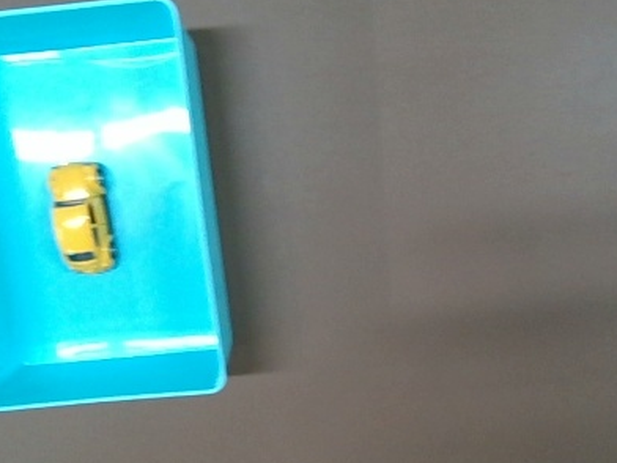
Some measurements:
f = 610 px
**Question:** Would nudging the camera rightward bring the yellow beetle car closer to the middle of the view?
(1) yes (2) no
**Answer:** 2

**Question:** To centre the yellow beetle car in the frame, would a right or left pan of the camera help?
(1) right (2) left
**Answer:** 2

